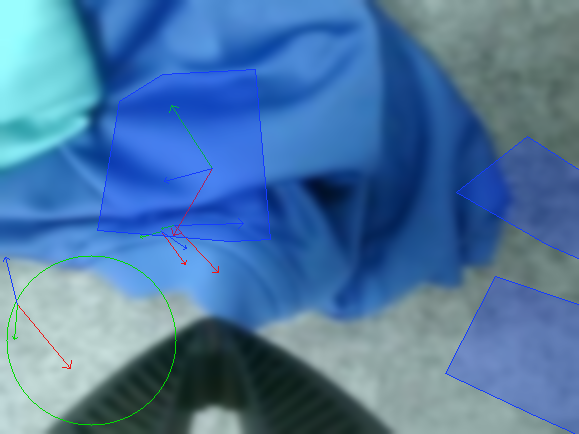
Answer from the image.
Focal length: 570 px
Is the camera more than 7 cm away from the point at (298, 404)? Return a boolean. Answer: True
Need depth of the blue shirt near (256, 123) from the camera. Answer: It's 16.2 cm away.
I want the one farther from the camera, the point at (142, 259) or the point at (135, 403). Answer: I think the point at (142, 259).
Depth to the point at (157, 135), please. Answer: Its depth is about 18.2 cm.
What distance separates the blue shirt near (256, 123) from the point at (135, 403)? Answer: Best guess: 8.9 cm.
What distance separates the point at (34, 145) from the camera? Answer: Maybe 19.1 cm.
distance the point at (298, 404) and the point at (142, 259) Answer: Roughly 10.0 cm.
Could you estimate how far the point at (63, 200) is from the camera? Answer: About 19.3 cm from the camera.
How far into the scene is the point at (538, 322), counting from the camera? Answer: 19.7 cm, roughly.
